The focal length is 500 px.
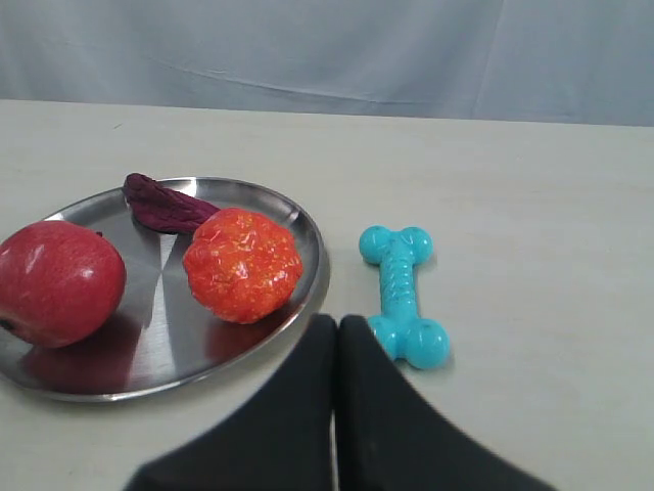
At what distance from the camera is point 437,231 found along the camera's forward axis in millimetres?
458

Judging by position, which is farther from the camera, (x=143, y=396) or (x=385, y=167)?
(x=385, y=167)

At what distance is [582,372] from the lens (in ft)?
1.07

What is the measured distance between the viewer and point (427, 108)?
105.9cm

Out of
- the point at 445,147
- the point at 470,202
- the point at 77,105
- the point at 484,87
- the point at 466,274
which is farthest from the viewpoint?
the point at 484,87

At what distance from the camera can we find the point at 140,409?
309 millimetres

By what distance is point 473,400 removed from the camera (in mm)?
311

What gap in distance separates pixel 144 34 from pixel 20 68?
259 millimetres

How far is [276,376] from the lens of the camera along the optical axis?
8.6cm

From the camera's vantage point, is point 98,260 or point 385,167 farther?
point 385,167

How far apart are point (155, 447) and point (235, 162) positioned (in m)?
0.35

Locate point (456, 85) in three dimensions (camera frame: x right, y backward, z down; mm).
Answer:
(264, -1023, -283)

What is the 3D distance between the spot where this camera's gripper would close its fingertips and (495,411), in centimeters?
22.4

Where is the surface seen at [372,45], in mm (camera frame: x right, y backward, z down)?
(92, -995, -354)

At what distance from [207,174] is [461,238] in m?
0.28

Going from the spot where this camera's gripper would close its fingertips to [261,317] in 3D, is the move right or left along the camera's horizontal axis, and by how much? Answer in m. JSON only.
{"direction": "left", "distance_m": 0.047}

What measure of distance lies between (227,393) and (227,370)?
0.058ft

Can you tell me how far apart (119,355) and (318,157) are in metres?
0.32

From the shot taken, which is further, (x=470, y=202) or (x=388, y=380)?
(x=470, y=202)

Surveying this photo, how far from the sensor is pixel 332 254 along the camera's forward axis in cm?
43.3

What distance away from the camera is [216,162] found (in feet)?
1.89

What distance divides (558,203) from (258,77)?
28.81 inches

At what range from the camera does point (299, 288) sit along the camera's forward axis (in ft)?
1.27

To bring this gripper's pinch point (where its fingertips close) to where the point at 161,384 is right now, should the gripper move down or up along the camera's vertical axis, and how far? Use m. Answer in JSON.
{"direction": "down", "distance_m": 0.066}

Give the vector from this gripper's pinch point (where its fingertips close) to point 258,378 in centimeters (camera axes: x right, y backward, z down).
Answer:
(-4.5, -20.7, 6.5)

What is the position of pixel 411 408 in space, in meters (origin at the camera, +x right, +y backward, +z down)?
(0.013, -0.077, 0.028)

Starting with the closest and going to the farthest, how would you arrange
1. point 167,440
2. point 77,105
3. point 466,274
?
point 167,440
point 466,274
point 77,105
